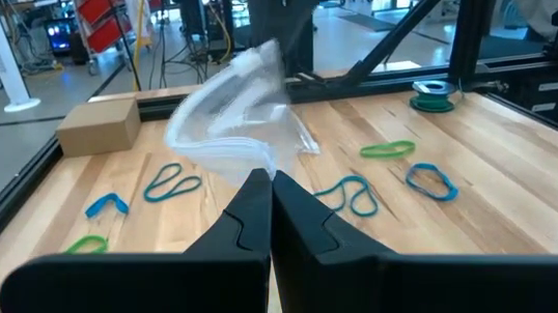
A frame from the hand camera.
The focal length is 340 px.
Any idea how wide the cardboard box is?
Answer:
13.0 centimeters.
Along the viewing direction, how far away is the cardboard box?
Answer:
51.0 centimeters.
